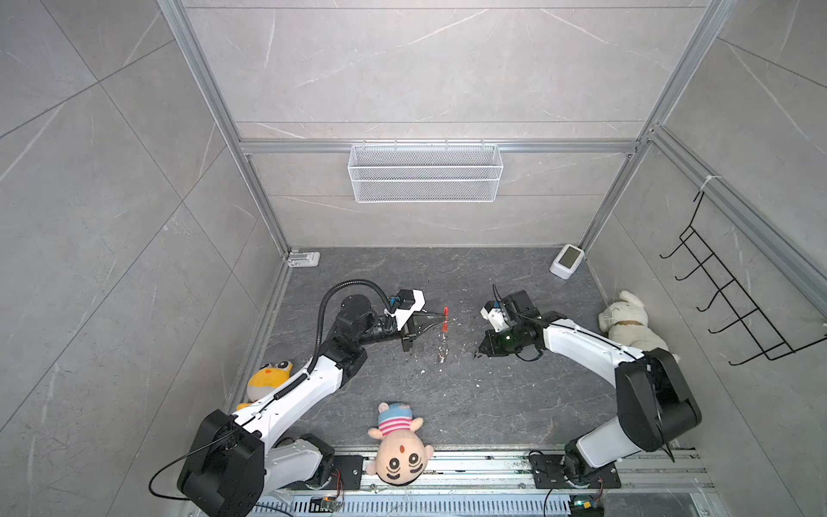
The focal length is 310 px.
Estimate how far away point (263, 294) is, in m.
1.15
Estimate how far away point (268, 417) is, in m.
0.45
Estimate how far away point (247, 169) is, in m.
0.97
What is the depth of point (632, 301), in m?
0.97
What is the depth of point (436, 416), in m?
0.83
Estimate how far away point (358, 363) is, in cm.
61.2
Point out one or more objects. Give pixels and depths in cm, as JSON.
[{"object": "white digital clock device", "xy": [570, 256], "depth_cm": 114.9}, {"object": "plush doll striped hat", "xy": [402, 456], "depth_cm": 70.1}, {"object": "white wire mesh basket", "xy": [475, 179], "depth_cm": 89.9}]
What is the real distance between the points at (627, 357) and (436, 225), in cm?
81.5
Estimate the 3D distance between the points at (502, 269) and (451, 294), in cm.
22.5
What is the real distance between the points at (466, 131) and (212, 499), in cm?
96.9
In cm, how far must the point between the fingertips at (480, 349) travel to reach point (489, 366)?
7.2
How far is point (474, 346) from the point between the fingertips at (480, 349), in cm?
7.3
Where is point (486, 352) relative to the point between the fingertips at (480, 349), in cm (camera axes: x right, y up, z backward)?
0.0, 1.5, 9.2
